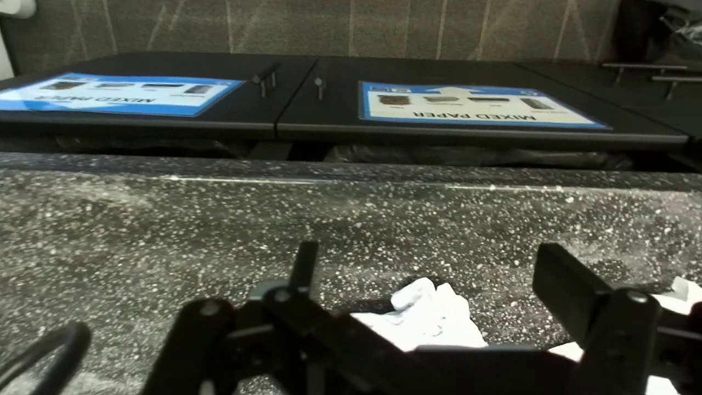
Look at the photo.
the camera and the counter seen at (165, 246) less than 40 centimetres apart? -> Yep
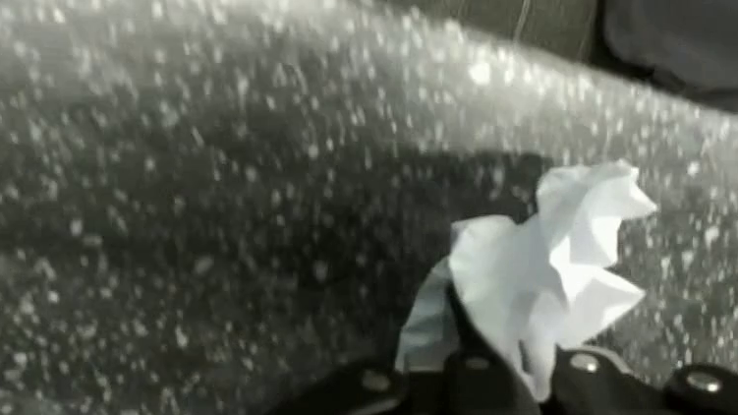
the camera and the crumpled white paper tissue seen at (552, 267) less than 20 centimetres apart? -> Yep
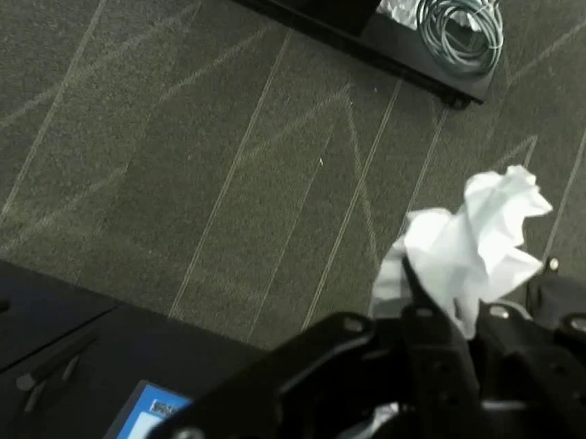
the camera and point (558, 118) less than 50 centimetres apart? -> Nope
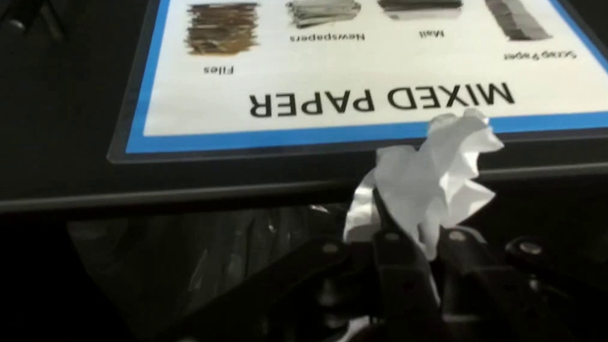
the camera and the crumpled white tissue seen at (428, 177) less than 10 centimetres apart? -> Nope
